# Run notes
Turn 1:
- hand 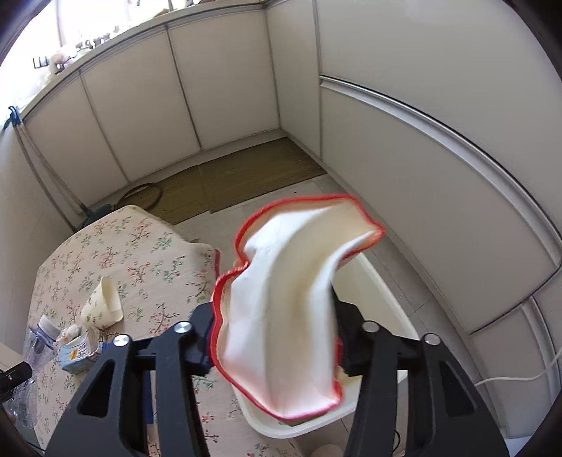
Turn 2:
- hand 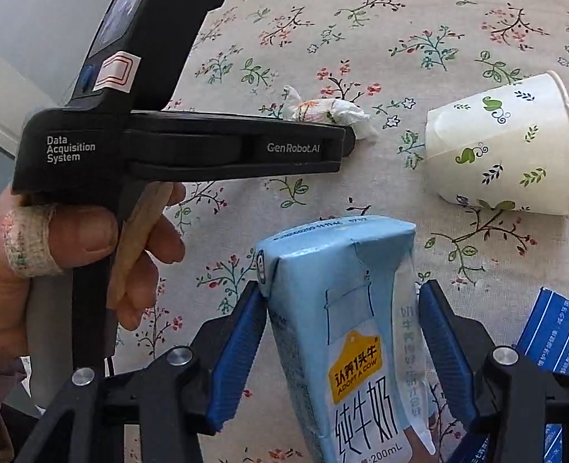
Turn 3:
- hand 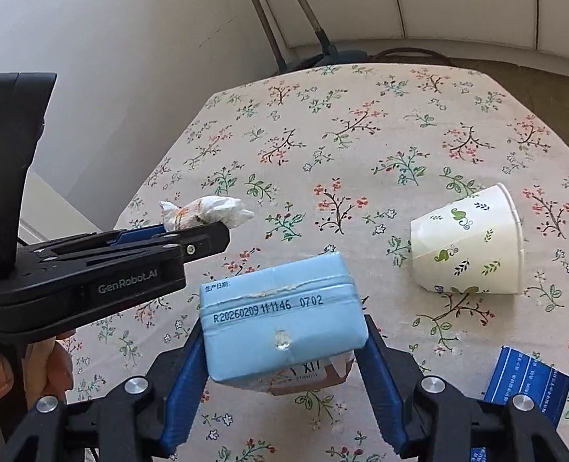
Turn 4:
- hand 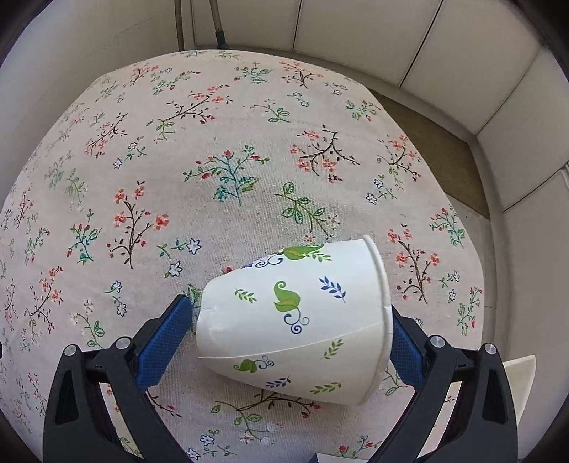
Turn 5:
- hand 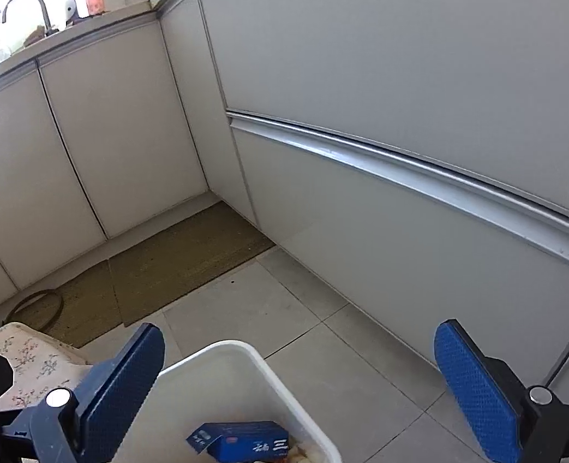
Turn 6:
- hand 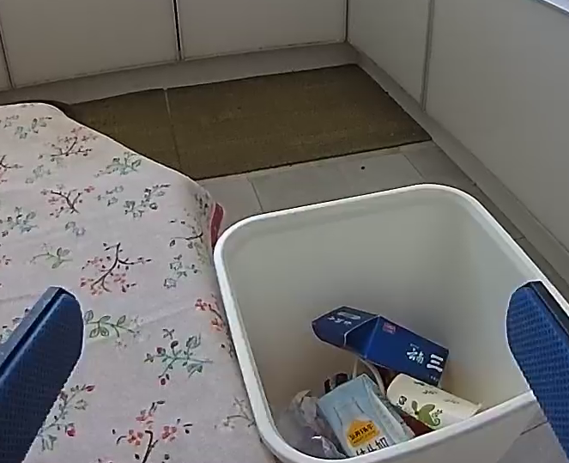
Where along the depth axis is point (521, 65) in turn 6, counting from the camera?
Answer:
approx. 623mm
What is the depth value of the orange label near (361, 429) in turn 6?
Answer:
approx. 428mm
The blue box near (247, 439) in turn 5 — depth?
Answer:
approx. 368mm
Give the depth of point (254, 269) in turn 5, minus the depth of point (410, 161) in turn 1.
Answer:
522mm
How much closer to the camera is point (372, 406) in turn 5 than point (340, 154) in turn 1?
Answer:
113mm
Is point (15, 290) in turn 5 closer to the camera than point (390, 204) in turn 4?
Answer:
no
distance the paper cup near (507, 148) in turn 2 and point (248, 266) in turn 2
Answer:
approx. 166mm
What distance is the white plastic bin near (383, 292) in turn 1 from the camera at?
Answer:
approx. 250mm
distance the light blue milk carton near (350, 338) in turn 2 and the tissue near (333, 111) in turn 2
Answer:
approx. 145mm
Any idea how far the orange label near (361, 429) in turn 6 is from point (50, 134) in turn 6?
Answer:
approx. 441mm
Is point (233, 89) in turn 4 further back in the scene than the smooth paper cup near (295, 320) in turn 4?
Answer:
yes
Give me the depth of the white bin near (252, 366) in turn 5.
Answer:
approx. 353mm
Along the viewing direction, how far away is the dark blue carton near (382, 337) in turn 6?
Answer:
approx. 455mm
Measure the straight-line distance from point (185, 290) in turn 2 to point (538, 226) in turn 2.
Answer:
approx. 229mm
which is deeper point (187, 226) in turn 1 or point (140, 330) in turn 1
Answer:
point (187, 226) in turn 1
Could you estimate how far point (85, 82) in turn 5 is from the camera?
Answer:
approx. 802mm
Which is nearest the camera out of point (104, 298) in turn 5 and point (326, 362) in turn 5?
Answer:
point (326, 362) in turn 5
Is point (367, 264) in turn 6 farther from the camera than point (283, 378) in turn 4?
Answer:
yes
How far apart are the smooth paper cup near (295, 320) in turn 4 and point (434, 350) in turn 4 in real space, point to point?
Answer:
approx. 57mm
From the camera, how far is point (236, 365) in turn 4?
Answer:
approx. 78mm
